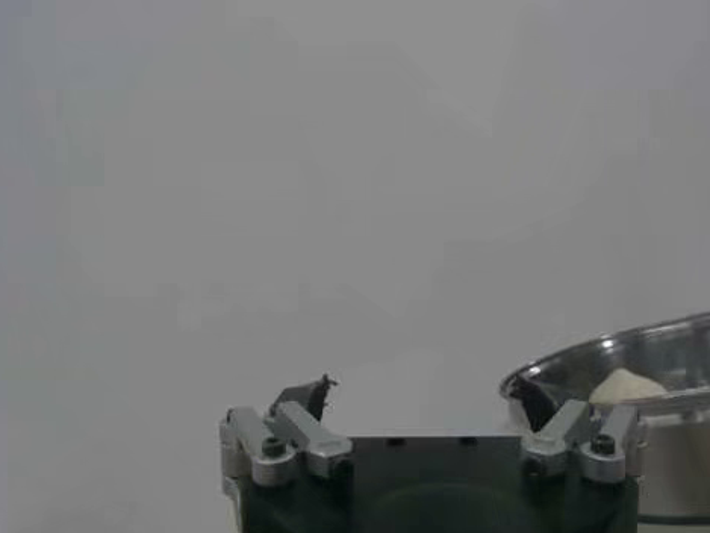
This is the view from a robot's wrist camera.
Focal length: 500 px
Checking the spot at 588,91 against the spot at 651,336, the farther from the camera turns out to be the spot at 588,91.
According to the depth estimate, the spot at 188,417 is 664 mm from the camera.
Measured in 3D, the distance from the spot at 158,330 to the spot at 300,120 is 336 mm.
